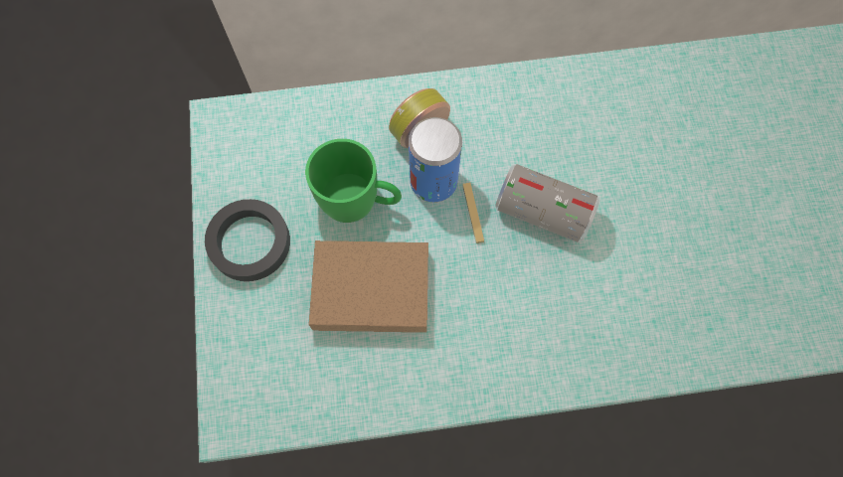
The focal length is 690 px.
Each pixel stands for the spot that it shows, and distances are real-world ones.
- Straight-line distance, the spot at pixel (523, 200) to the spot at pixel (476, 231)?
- 8.0 cm
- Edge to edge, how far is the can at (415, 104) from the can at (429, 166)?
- 2.0 cm
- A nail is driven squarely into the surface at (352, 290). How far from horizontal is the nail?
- 90 degrees
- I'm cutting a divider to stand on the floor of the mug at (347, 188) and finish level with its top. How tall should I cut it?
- 8.2 cm
